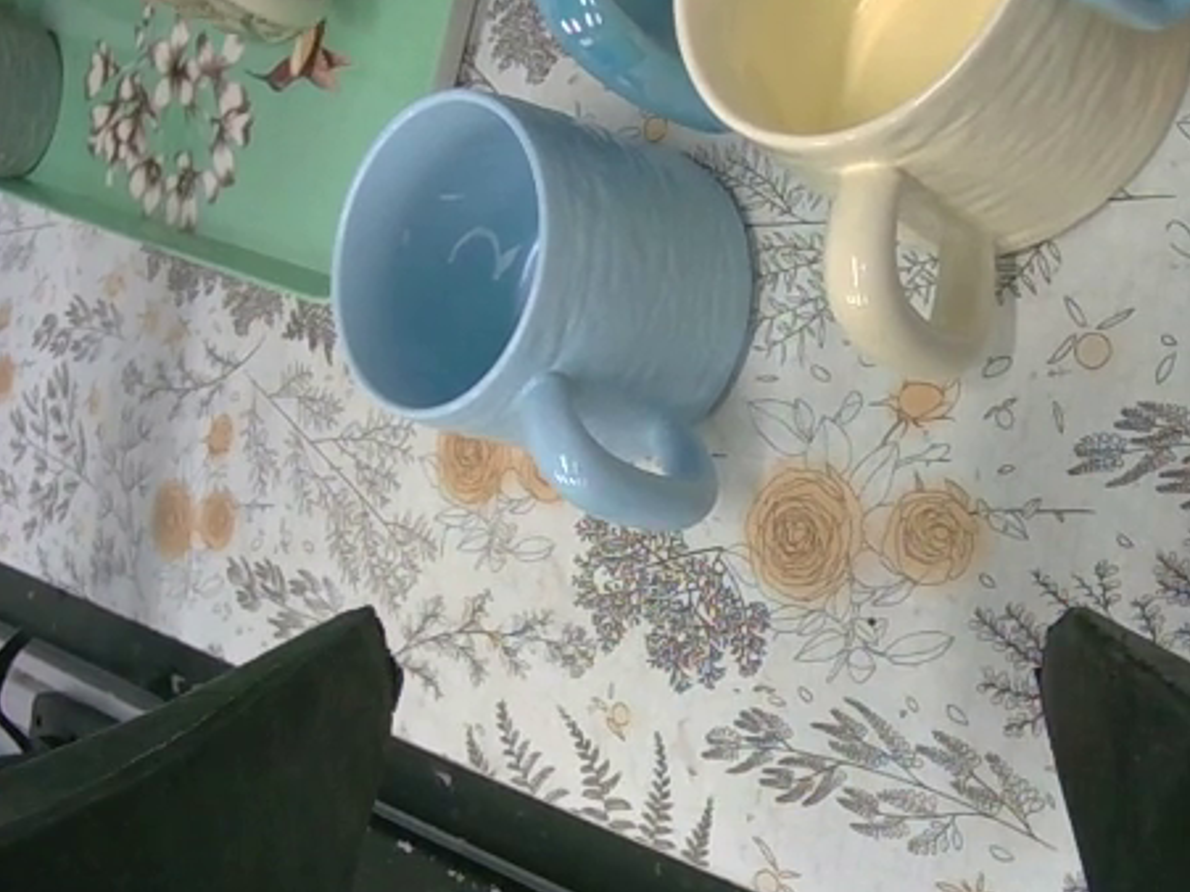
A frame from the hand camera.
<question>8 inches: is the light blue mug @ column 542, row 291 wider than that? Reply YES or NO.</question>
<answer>NO</answer>
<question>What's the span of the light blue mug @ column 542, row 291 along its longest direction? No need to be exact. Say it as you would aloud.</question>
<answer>five inches</answer>
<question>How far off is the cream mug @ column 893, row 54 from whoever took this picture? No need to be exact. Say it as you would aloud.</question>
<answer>thirteen inches</answer>
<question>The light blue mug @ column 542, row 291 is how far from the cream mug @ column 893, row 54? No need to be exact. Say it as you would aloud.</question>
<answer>five inches</answer>
